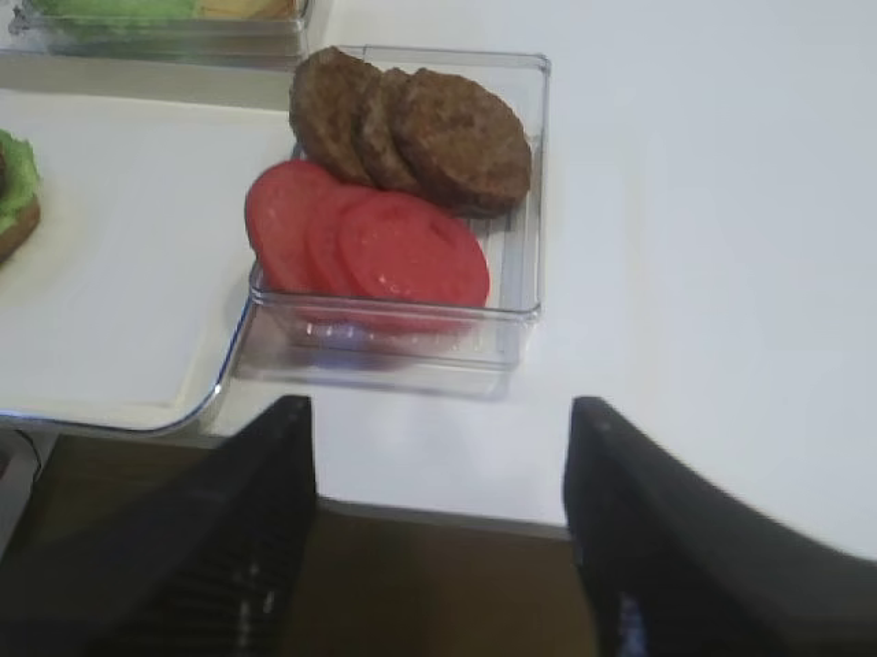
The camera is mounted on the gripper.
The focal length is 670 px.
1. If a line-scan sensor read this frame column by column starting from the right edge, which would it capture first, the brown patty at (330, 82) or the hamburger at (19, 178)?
the brown patty
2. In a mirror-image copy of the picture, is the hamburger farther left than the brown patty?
no
